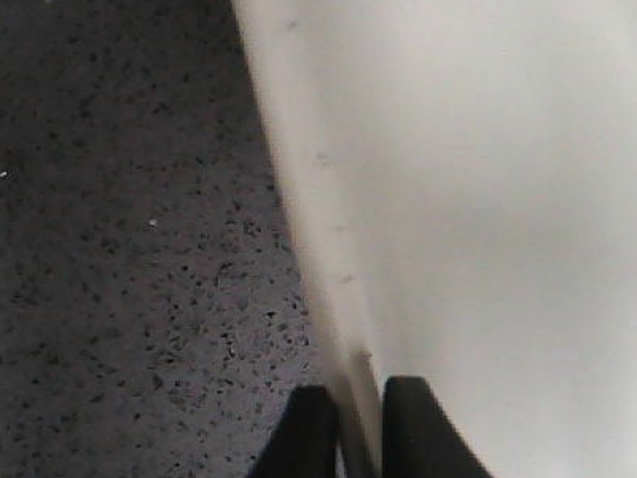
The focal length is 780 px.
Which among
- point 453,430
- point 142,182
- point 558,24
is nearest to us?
point 453,430

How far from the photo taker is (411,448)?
0.307 feet

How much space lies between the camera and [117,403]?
0.230 meters

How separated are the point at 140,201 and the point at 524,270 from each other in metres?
0.120

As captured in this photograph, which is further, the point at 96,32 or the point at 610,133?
the point at 96,32

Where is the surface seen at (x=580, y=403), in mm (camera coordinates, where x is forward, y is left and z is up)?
(156, -52, -33)

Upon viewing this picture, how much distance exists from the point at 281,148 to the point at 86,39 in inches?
3.92

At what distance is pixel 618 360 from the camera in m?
0.156

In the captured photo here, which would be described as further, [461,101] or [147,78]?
[147,78]

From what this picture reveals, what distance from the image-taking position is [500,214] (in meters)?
0.157

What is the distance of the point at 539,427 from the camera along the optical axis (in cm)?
15.6

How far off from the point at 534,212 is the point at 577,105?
0.023m

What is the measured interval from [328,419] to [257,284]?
132mm

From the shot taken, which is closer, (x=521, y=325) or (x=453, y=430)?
(x=453, y=430)

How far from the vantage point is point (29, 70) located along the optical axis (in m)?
0.231

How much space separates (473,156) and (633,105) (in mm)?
33

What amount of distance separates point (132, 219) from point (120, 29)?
0.055 meters

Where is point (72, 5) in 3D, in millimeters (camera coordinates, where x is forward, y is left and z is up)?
(231, 71, 67)

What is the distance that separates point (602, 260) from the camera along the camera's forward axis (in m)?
0.157

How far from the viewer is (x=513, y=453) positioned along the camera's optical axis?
0.156 metres

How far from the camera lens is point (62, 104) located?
0.231m

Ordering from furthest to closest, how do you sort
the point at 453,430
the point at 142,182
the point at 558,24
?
the point at 142,182 > the point at 558,24 > the point at 453,430

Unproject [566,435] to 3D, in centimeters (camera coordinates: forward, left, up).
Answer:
(15.6, -4.9, -3.9)
